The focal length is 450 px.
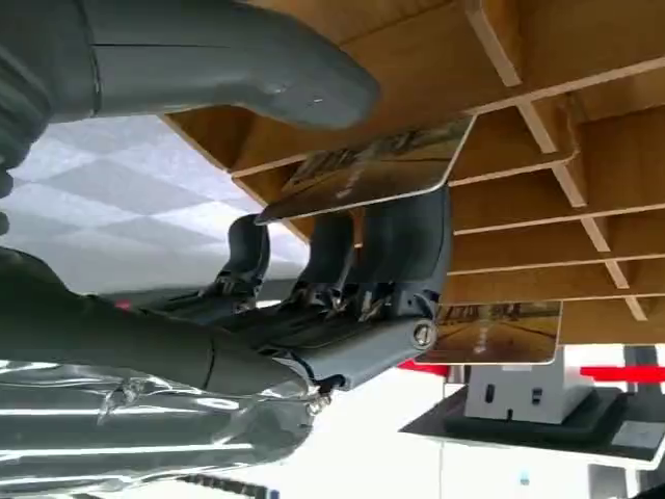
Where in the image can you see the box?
[607, 156]

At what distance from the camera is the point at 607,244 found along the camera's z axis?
16.7 cm

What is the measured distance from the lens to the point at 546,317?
0.197 m

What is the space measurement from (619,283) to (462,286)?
0.231 ft

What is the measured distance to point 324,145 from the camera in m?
0.154

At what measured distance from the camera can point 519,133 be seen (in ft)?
0.492

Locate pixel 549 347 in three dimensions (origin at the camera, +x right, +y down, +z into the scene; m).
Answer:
(0.096, 0.043, 0.190)

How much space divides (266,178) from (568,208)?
0.374 ft

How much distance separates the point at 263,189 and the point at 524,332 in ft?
0.429

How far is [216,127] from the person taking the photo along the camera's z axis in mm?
168

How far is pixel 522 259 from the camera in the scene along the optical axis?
7.35 inches

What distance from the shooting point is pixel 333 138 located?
154mm

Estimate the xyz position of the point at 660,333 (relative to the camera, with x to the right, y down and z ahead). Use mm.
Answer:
(156, 40, 199)

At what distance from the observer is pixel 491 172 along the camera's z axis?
149 mm
